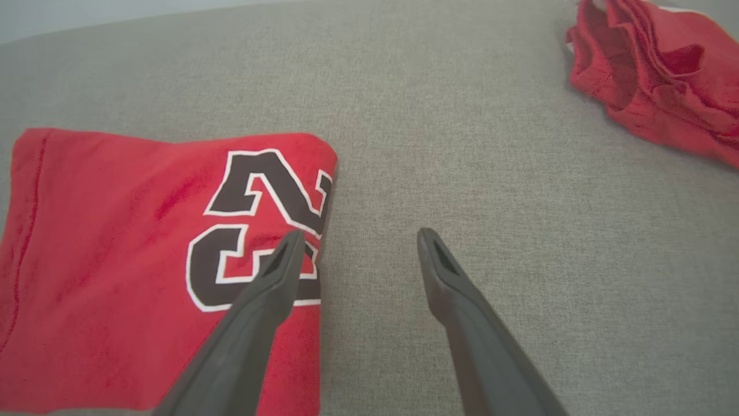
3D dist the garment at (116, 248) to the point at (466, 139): 236 millimetres.
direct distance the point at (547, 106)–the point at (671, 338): 170 millimetres.
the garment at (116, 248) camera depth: 165 millimetres.
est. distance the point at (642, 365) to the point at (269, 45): 376 millimetres.
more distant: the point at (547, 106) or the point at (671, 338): The point at (547, 106).
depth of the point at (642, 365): 143 millimetres.
